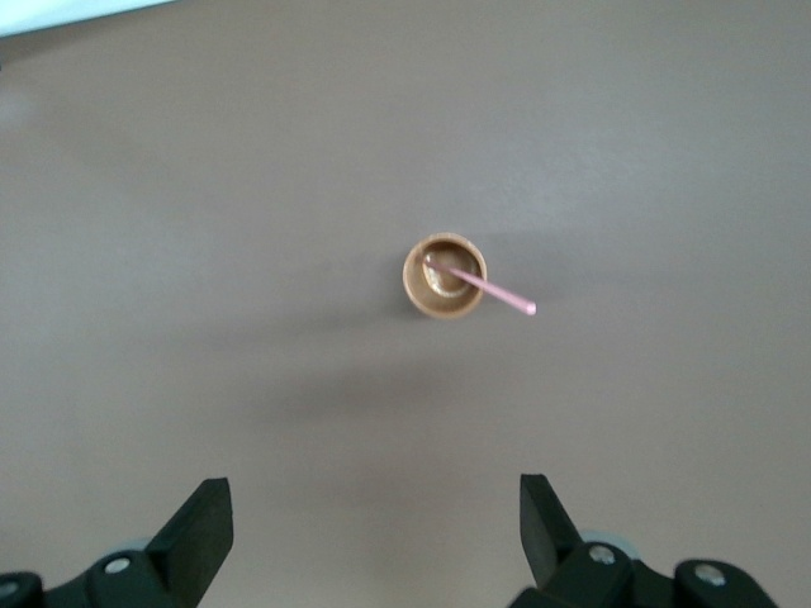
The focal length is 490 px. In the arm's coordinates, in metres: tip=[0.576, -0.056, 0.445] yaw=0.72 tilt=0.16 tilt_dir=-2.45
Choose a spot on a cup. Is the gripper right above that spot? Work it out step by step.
Cup: at (444, 297)
Going straight down, the gripper lands at: (453, 314)
Gap right in the picture ~ -0.009 m
Gap up in the picture ~ 0.024 m
Picture right, in the arm's axes = (cos(yaw), sin(yaw)) = (cos(0.72), sin(0.72)) = (0.752, 0.659)
Picture up, in the arm's axes = (-sin(yaw), cos(yaw)) = (-0.659, 0.752)
Move = gap right * picture right + gap up * picture up = -0.009 * (0.752, 0.659) + 0.024 * (-0.659, 0.752) = (-0.023, 0.012) m
New position = tip + move = (0.576, -0.056) + (-0.023, 0.012) = (0.553, -0.044) m
Length of the move = sqrt((-0.023)**2 + 0.012**2) = 0.026 m
Lined up (within 0.02 m)? 0.026 >= 0.02, so no
